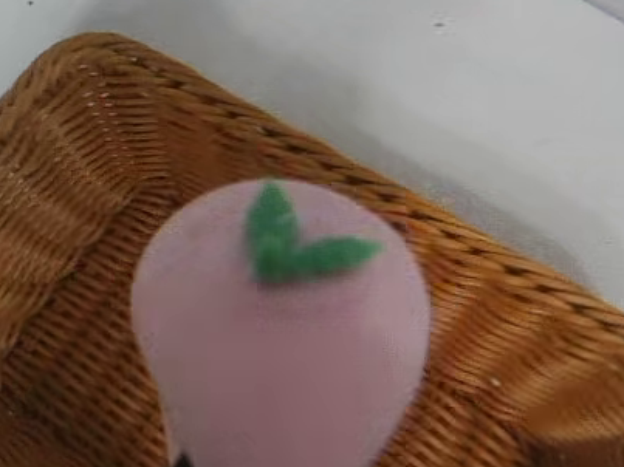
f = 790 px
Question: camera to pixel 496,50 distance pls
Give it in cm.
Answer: The depth is 40.5 cm.

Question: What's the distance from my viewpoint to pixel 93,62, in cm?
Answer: Roughly 33.0 cm.

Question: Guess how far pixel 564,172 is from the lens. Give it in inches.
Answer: 15.0 in.

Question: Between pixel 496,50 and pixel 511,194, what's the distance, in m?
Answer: Straight line: 0.077 m.

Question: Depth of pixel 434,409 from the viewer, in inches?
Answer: Approximately 13.6 in.

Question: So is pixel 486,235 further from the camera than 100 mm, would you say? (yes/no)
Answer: yes

